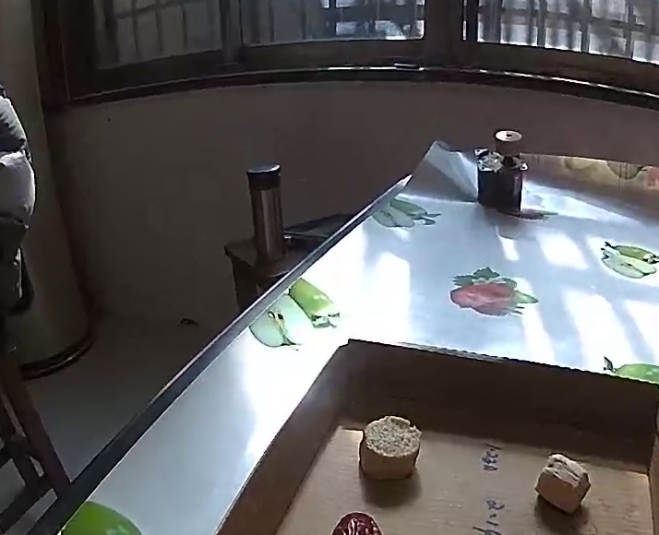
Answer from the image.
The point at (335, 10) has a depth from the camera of 1.5m.
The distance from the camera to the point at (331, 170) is 1.5m.
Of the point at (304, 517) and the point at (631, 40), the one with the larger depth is the point at (631, 40).
